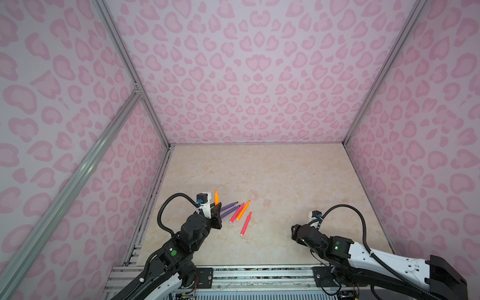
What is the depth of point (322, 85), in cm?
96.6
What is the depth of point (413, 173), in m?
0.783
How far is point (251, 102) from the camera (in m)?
1.044
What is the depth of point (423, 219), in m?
0.739
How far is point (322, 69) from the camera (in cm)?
91.2
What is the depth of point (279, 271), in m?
0.775
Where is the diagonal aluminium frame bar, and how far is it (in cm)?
(51, 206), 52.9 cm
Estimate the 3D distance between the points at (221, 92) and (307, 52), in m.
0.458
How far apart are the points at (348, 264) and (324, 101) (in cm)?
80.4
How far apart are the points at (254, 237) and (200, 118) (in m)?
0.726
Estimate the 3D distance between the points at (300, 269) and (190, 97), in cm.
98.2
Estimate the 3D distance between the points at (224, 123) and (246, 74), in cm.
32.0
